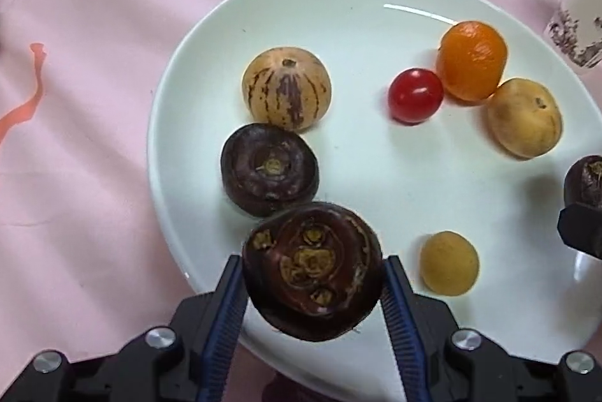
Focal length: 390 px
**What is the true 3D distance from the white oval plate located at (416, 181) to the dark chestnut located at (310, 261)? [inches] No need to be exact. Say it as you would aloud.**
Four inches.

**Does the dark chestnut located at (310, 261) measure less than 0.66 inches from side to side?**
No.

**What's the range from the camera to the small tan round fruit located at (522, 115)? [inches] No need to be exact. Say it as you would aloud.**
Seven inches.

